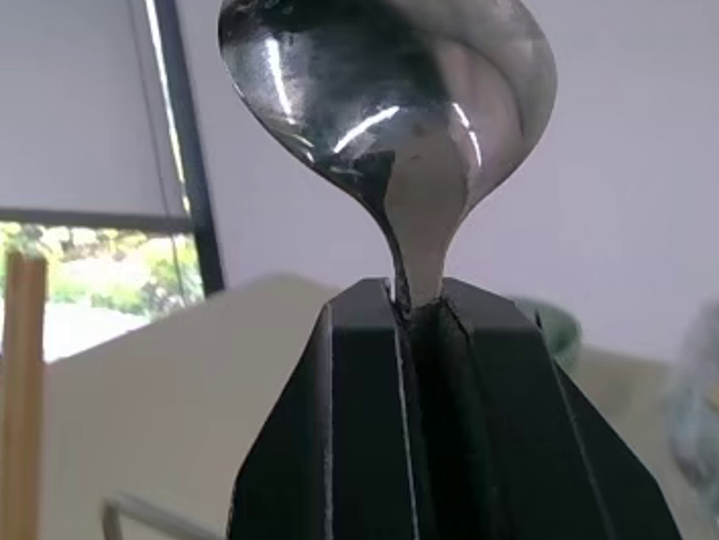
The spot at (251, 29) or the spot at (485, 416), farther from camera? The spot at (251, 29).
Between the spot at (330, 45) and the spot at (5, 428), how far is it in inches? Approx. 6 inches.
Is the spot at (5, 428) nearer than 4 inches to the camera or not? No.
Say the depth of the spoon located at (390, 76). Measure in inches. Approx. 4 inches.
